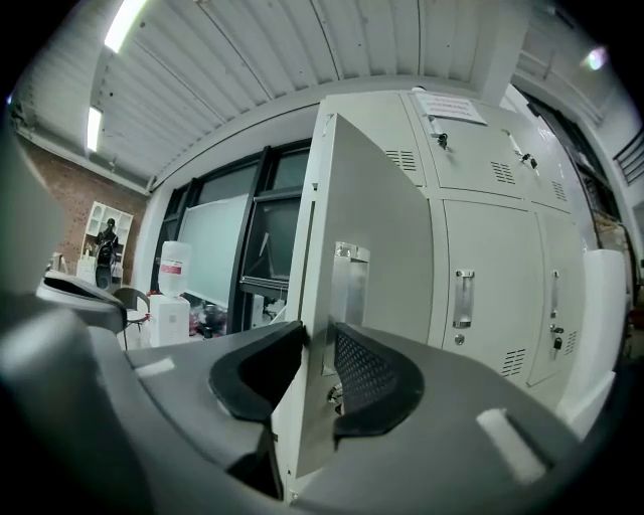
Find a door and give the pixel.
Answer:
372,232
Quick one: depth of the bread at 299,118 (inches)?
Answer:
not in frame
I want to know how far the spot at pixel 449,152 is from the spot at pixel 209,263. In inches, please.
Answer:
~82.1 inches
